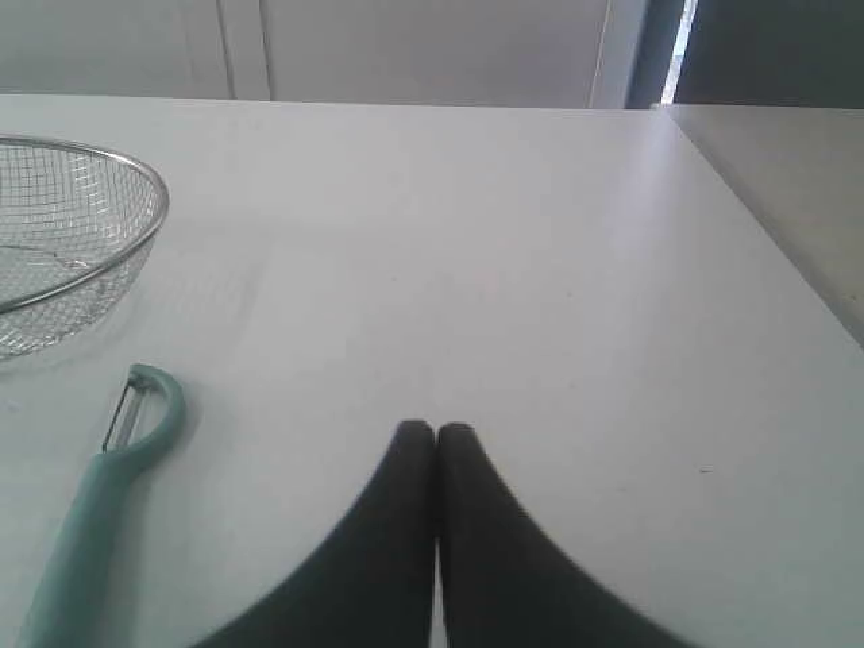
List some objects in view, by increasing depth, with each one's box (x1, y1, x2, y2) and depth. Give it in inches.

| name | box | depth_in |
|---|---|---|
| green peeler | [18, 364, 185, 648] | 9.3 |
| metal mesh strainer | [0, 136, 169, 360] | 17.6 |

